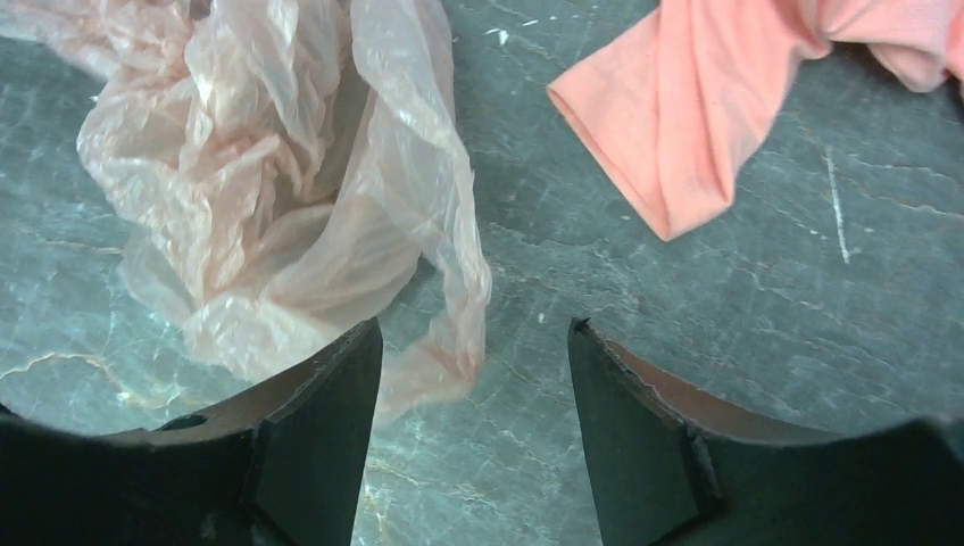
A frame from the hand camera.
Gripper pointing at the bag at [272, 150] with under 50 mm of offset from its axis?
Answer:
No
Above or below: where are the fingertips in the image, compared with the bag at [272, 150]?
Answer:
In the image, the fingertips are below the bag at [272, 150].
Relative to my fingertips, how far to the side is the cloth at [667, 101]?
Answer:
About 107 mm right, I think.
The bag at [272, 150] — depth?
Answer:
224 mm from the camera.
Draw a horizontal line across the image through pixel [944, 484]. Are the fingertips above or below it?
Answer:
In the image, the fingertips are above pixel [944, 484].
